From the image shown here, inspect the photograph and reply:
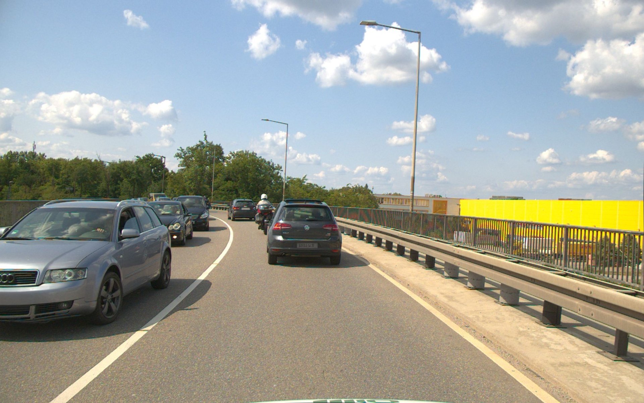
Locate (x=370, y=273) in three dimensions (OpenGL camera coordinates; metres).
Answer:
(0.90, -1.52, -11.44)

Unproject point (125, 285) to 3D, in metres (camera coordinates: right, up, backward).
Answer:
(-2.58, -1.06, -6.93)

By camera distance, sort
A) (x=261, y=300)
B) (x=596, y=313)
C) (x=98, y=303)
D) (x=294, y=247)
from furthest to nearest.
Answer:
(x=294, y=247) → (x=261, y=300) → (x=98, y=303) → (x=596, y=313)

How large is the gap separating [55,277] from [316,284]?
4772 millimetres

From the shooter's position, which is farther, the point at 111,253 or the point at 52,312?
the point at 111,253

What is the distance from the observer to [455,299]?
325 inches

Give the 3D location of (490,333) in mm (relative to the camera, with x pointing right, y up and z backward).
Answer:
(1852, -1461, -6130)

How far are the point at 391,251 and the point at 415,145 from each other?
902cm

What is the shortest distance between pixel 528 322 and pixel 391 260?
266 inches

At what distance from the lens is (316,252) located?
38.3 feet

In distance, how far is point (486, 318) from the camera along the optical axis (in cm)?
688

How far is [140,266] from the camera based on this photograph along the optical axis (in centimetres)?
762

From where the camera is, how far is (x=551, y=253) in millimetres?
11995

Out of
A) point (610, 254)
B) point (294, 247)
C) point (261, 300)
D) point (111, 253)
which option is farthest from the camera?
point (294, 247)

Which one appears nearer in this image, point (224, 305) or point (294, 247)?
point (224, 305)

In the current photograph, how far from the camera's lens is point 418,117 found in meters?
23.6

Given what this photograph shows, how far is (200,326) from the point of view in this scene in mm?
6625

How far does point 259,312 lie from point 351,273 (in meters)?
4.16

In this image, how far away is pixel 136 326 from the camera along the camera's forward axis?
6.55m

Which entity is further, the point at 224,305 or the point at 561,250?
the point at 561,250

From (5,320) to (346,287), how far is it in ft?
17.6

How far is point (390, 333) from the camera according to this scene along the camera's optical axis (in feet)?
21.1

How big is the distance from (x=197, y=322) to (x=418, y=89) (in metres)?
18.7
